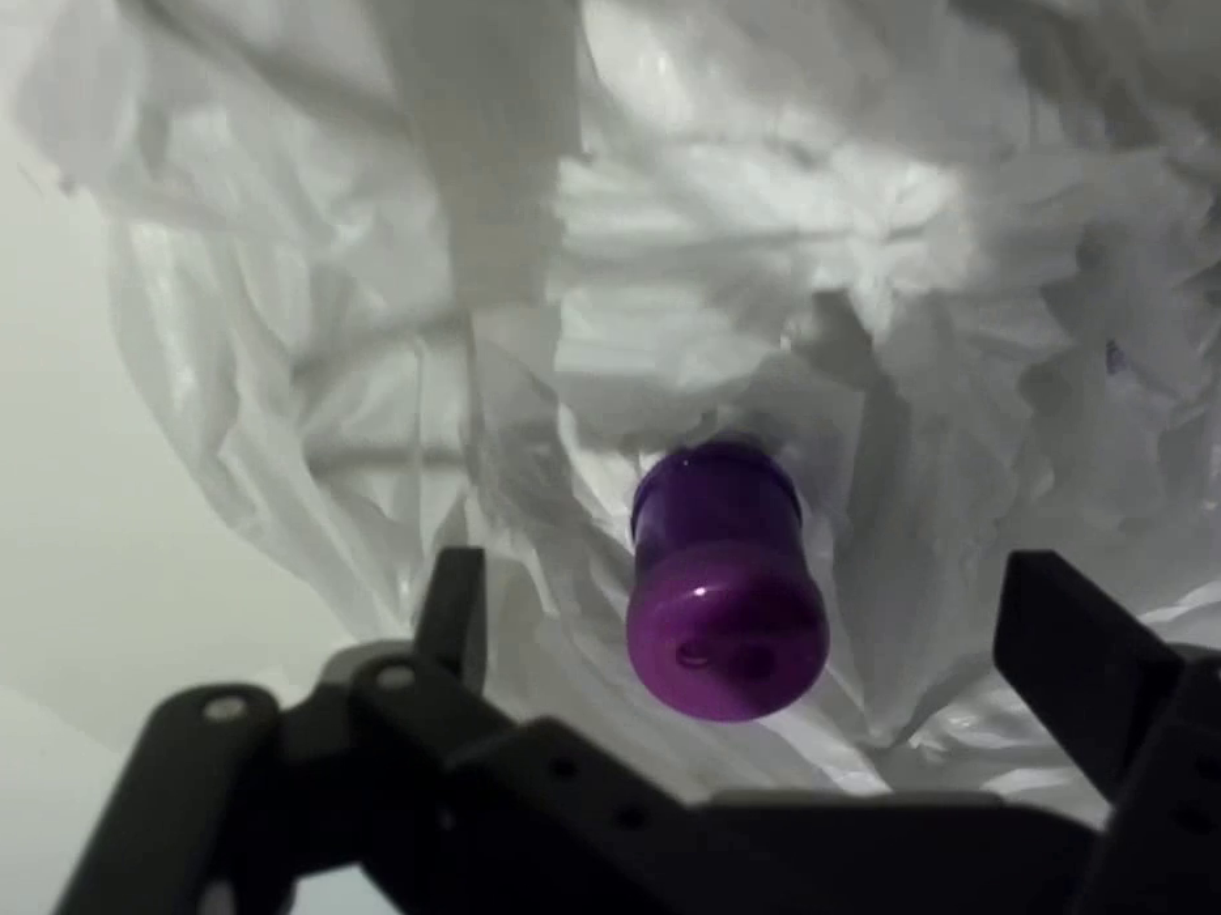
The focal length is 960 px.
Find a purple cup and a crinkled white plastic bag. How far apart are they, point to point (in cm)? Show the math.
Purple cup: at (726, 622), depth ≈ 20.6 cm
Crinkled white plastic bag: at (557, 224), depth ≈ 21.6 cm
Gap in the image plane ≈ 9.5 cm
Depth gap = 21.6 - 20.6 = 1.0 cm
Total distance = √(gap in the image plane² + depth gap²) = √(9.5² + 1.0²) = 9.6 cm
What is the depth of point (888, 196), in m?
0.207
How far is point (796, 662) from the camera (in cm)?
20.9
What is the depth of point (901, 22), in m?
0.194
